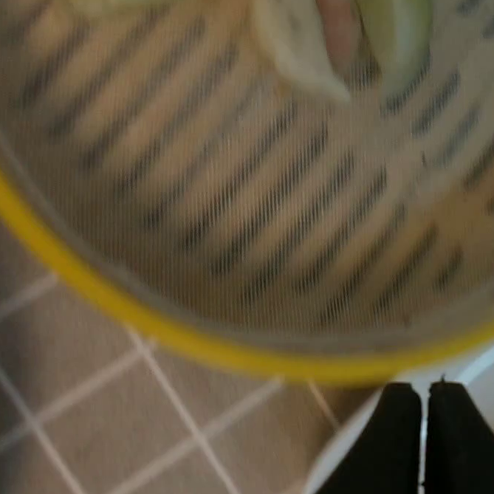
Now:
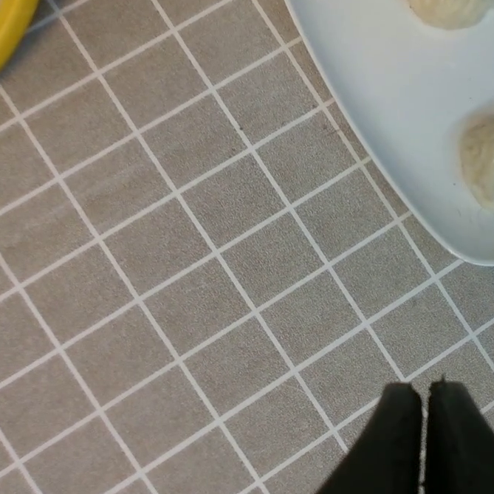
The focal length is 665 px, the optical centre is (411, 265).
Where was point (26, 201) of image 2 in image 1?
out of view
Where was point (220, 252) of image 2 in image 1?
out of view
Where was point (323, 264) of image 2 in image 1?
out of view
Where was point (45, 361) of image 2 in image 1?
out of view
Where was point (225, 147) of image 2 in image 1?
out of view
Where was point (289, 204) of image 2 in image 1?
out of view
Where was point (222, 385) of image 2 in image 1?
out of view
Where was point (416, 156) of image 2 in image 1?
out of view
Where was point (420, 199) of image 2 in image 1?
out of view
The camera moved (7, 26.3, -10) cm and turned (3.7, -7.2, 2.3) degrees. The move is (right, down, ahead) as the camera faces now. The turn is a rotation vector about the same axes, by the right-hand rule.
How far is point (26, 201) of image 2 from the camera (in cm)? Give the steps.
In image 1: out of view, so can't triangulate
Depth ≈ 35.9 cm
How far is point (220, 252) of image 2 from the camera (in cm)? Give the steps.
In image 1: out of view, so can't triangulate
Depth ≈ 36.9 cm
